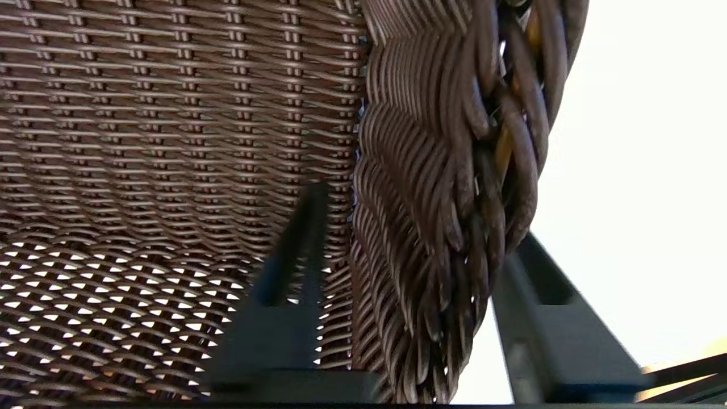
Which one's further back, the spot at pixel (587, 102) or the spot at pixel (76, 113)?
The spot at pixel (587, 102)
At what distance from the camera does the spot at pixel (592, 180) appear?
Approx. 18.9 cm
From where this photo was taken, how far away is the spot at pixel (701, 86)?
Approx. 16.4 cm
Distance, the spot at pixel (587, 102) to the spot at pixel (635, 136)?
Approx. 3.1 cm
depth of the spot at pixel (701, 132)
Approx. 17.3 cm
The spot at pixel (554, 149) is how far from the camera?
Approx. 18.3 cm
